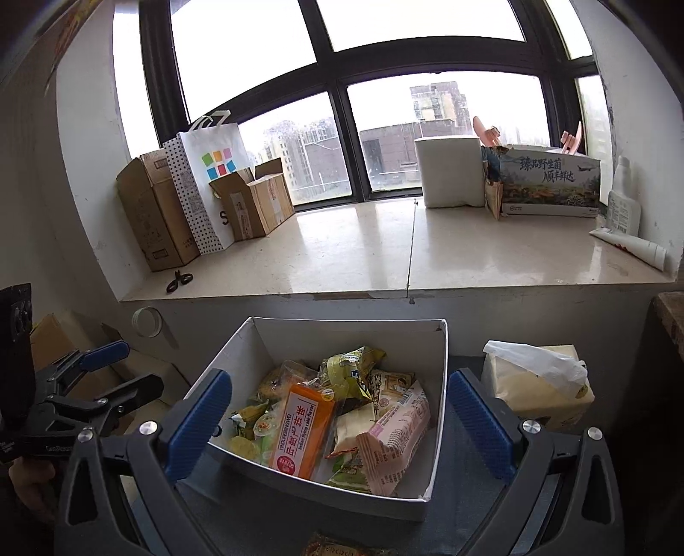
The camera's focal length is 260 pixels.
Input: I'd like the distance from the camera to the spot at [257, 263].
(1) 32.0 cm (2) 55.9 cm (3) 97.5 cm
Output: 2
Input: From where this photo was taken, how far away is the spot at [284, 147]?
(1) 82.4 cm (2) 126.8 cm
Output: 1
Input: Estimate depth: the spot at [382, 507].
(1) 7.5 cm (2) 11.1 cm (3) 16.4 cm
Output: 3
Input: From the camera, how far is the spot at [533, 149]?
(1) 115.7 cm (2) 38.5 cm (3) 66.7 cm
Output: 2
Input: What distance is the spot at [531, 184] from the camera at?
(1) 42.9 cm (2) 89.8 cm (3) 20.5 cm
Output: 1
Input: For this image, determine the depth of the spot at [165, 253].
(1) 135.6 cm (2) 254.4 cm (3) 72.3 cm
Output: 3
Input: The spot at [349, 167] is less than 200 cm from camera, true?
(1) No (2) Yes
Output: 2
